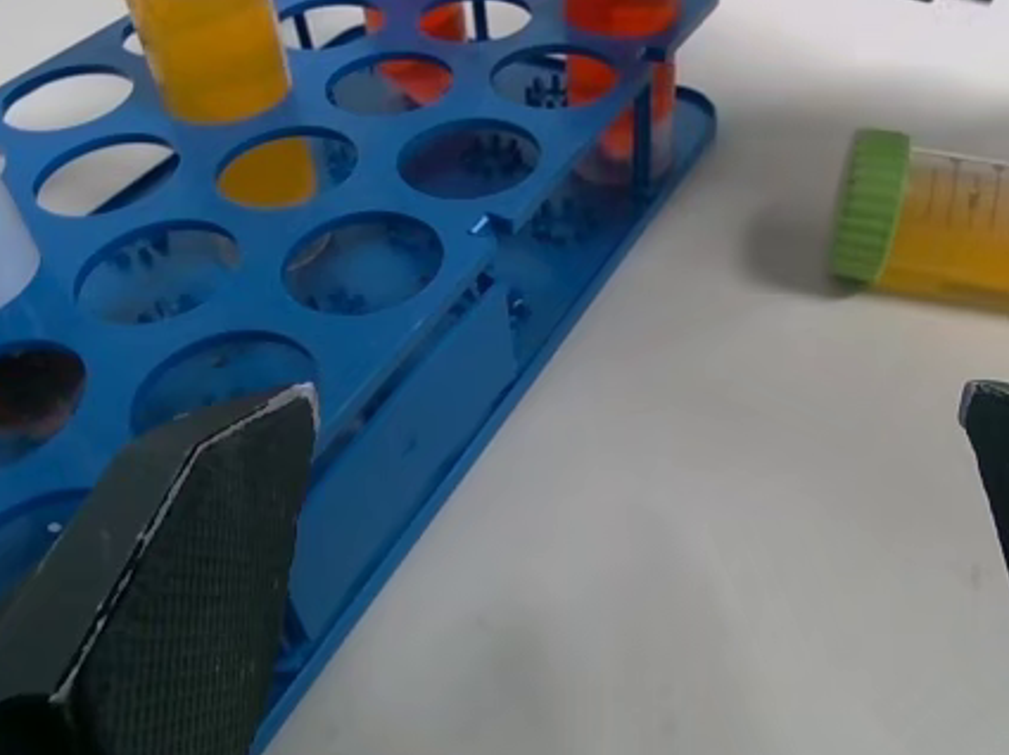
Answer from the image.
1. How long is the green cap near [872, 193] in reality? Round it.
3cm
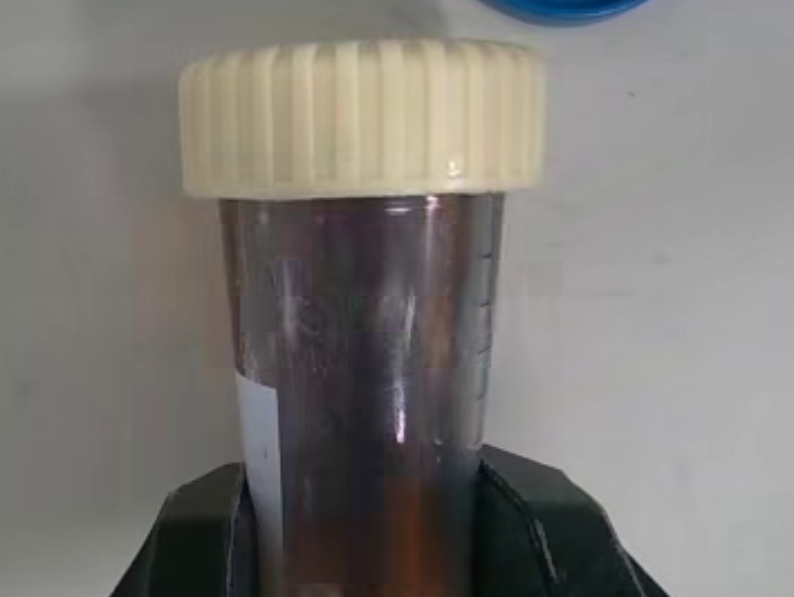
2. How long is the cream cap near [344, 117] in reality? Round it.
3cm
